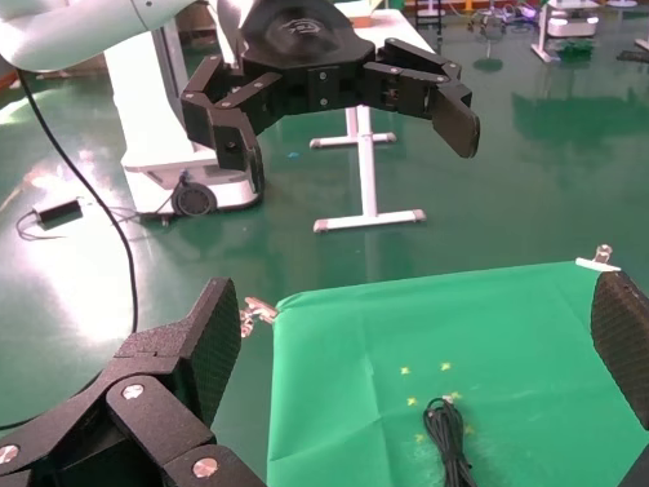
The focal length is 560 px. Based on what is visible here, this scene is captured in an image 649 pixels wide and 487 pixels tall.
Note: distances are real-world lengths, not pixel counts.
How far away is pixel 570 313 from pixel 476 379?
0.723ft

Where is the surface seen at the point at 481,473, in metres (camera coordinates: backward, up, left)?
(-0.633, -0.268, -0.184)

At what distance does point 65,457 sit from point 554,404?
28.50 inches

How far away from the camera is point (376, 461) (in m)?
0.662

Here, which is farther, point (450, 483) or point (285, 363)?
point (285, 363)

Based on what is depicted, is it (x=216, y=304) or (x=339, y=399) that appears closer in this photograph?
(x=216, y=304)

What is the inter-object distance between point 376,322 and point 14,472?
80.9 cm

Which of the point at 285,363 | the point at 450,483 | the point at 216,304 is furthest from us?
the point at 285,363

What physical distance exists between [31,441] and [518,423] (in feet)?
2.267

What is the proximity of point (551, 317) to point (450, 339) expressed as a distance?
0.171 meters

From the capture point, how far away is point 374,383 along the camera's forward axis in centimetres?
77.3

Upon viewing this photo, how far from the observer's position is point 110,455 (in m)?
0.098

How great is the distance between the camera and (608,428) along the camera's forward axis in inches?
26.18

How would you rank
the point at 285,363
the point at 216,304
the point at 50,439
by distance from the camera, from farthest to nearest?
the point at 285,363 → the point at 216,304 → the point at 50,439

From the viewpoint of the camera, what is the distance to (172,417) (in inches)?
3.75

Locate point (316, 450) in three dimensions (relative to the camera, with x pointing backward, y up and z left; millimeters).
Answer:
(-687, -254, 8)

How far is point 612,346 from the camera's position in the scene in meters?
0.134

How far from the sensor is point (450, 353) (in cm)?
80.9

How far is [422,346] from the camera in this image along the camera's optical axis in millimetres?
826

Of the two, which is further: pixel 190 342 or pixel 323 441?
pixel 323 441

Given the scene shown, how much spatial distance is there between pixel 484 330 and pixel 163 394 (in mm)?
799

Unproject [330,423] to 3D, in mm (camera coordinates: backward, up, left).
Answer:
(-718, -231, -10)

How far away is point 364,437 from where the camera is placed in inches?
27.32
